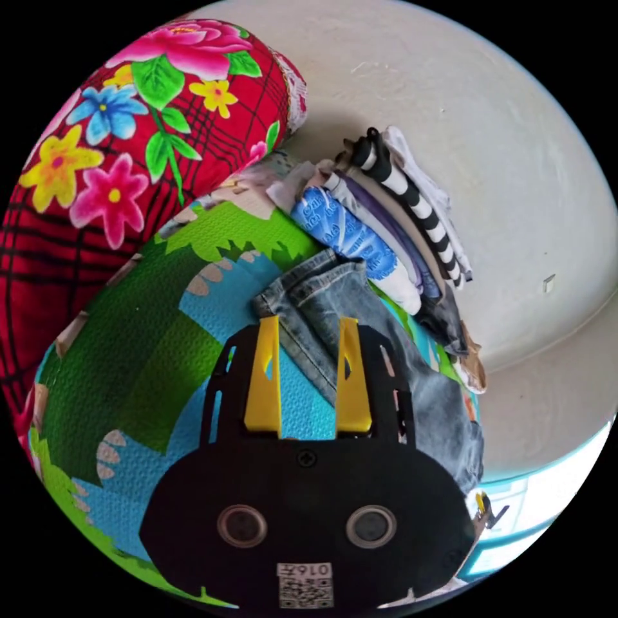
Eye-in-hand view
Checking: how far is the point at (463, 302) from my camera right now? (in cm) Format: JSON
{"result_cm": 82.2}
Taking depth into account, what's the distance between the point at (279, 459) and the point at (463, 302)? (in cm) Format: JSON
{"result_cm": 117.4}
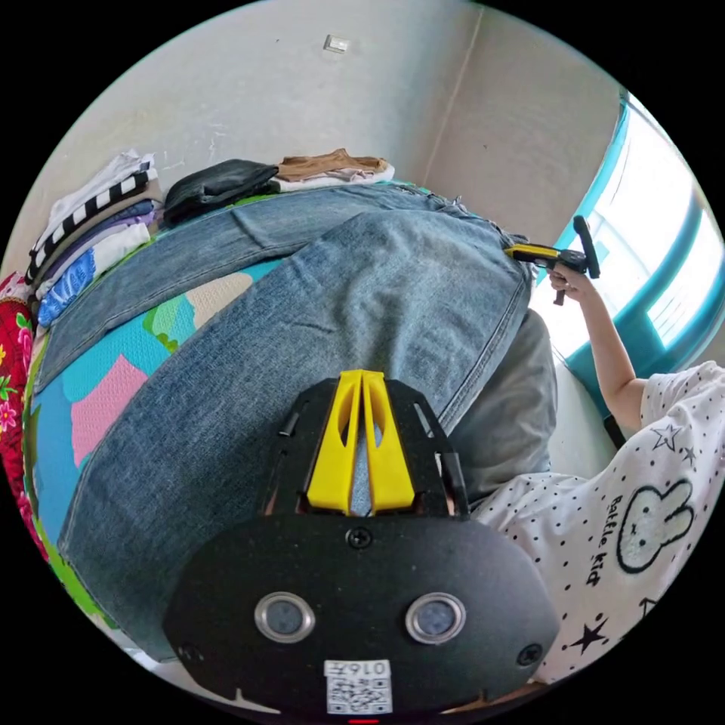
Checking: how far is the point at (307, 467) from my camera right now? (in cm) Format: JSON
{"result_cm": 6.9}
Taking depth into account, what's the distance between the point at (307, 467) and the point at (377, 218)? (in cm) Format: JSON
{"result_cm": 38.0}
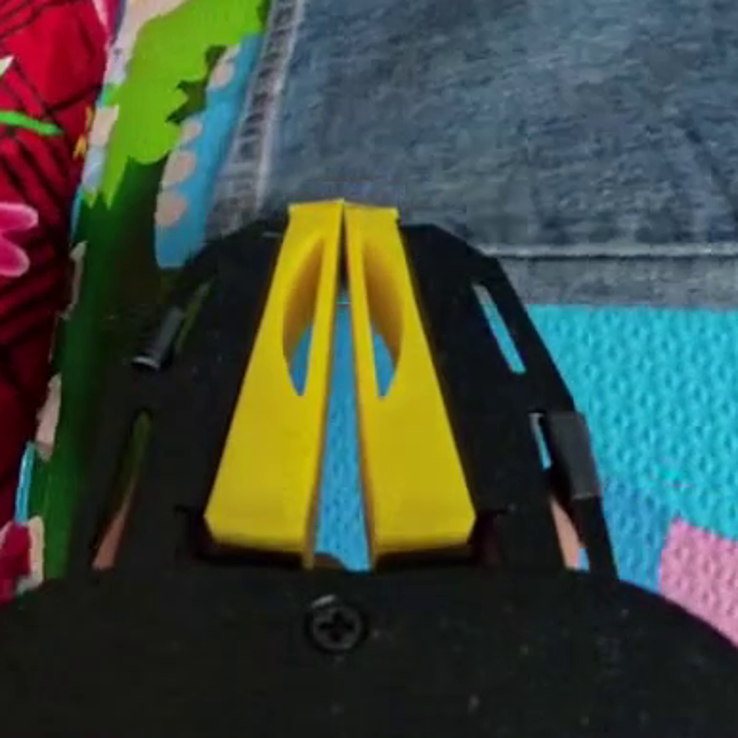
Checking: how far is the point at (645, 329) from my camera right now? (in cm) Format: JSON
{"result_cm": 16.9}
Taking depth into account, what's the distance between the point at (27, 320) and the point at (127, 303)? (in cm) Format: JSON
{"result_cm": 6.4}
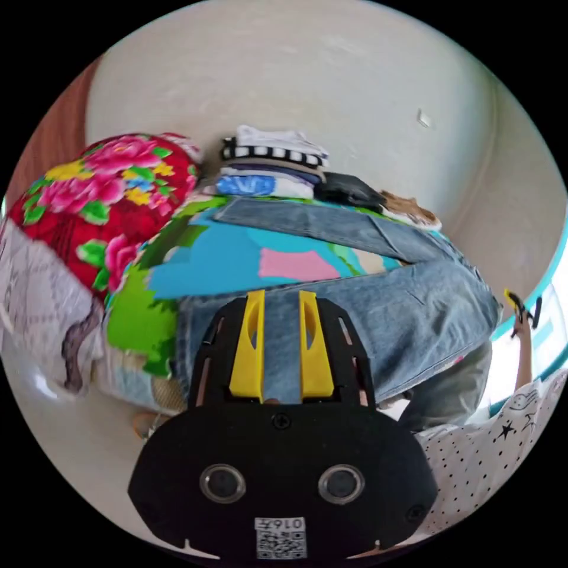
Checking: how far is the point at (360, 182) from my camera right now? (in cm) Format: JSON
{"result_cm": 84.2}
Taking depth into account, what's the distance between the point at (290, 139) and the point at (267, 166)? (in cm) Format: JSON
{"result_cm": 24.6}
